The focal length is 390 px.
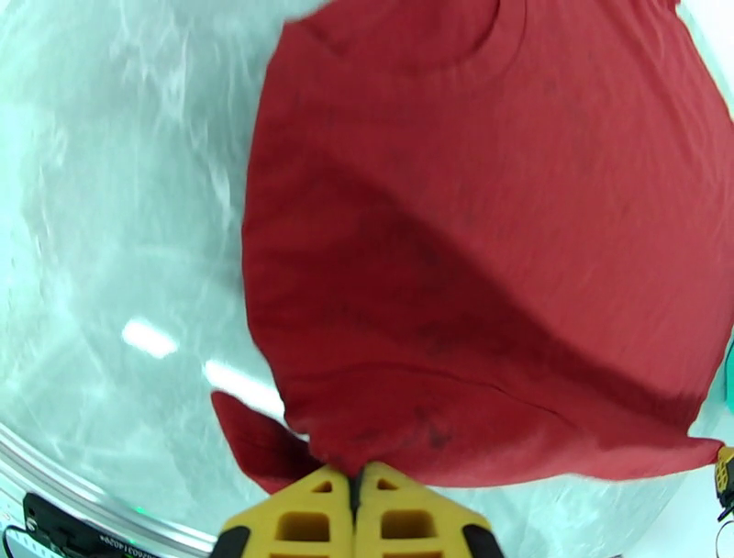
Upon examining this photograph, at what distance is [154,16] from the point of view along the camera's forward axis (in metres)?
0.131

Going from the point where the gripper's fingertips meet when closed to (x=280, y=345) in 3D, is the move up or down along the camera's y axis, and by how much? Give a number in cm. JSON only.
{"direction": "up", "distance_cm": 2.0}

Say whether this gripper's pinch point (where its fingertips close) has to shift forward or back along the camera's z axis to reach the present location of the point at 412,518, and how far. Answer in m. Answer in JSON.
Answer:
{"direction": "back", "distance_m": 0.022}

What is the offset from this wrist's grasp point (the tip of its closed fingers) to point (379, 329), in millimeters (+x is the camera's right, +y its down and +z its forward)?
(9, -28, 106)

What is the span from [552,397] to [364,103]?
22.5 centimetres

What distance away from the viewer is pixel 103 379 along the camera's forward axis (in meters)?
0.171

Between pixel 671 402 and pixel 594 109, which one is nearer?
pixel 594 109

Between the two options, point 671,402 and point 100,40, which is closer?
point 100,40

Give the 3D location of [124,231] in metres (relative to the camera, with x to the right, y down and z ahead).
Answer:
(-0.111, -0.027, 0.157)

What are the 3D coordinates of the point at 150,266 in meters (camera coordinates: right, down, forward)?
(-0.099, -0.010, 0.164)

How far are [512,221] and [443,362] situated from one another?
0.289ft

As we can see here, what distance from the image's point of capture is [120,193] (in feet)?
0.499

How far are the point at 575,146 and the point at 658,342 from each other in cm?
21.5

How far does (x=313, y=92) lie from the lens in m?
0.160

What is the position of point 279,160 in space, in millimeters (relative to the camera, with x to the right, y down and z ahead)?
(-35, -58, 165)

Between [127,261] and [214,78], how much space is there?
0.096m

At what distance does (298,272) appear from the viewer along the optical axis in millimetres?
180

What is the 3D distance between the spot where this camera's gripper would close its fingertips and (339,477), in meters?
0.014

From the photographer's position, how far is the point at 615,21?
18.5 centimetres

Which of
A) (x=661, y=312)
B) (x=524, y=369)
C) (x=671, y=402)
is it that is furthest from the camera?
(x=671, y=402)

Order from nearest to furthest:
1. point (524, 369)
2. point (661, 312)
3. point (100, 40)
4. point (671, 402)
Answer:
point (100, 40), point (524, 369), point (661, 312), point (671, 402)

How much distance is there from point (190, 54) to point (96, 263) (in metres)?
0.111

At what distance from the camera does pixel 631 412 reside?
28.1 cm

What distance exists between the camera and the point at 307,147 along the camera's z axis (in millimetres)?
166

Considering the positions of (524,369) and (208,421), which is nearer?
(208,421)

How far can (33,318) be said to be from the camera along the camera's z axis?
0.152 m

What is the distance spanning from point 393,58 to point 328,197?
0.259 feet
